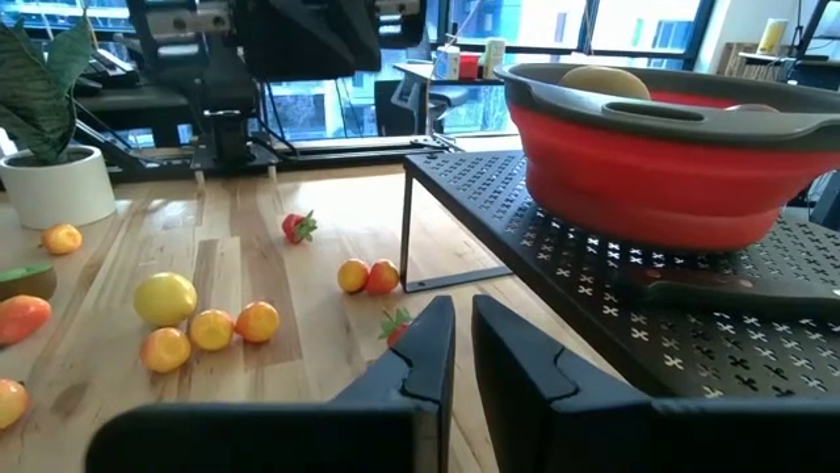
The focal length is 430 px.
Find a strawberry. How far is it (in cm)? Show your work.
Pixel: (298, 225)
Edges: (283, 230), (315, 225)
Span in pixels = √((315 − 283)² + (230 − 225)²) = 32 px
True span ≈ 3.8 cm
Depth = focal length × true span / span in pixels = 430 × 3.8 / 32 = 51.1 cm
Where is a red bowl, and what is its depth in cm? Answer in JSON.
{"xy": [672, 175], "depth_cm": 18.1}
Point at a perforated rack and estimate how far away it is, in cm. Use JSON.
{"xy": [698, 354], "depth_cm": 15.5}
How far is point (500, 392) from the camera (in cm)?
8.0
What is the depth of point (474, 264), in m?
0.472
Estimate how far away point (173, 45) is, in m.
0.242
